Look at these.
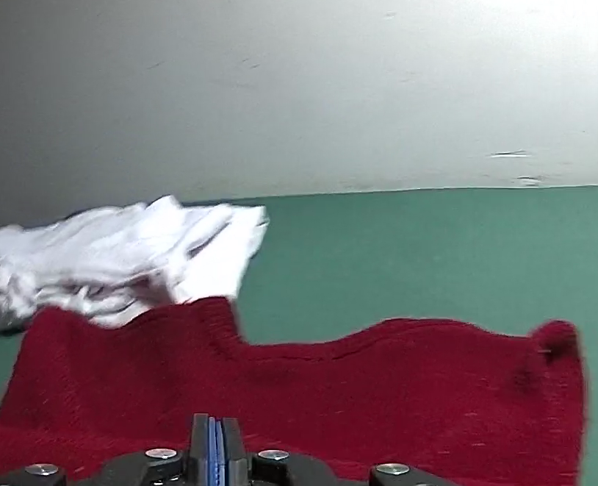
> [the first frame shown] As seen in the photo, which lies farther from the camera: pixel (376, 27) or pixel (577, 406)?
Pixel (376, 27).
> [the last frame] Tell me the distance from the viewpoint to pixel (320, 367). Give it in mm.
319 millimetres.
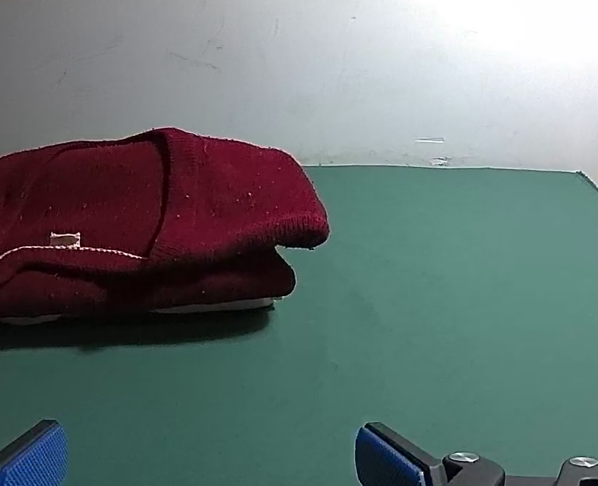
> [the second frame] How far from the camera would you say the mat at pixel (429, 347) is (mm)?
414 millimetres.
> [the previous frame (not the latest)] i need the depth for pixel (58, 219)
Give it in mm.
706 millimetres.
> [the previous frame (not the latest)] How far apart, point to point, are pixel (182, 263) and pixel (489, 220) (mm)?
280 millimetres.
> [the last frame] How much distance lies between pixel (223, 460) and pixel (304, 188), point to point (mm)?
187 millimetres.
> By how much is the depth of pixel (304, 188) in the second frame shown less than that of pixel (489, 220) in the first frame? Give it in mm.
110 millimetres.
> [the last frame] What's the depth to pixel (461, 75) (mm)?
628 millimetres.
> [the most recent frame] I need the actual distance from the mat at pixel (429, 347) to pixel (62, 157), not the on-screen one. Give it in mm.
315 millimetres.
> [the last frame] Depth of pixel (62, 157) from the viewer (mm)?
390 millimetres.
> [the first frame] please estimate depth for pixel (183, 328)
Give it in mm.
351 millimetres.
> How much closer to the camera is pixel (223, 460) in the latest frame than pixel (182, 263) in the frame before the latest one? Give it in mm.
92 millimetres.
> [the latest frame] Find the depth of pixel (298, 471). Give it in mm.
309 millimetres.
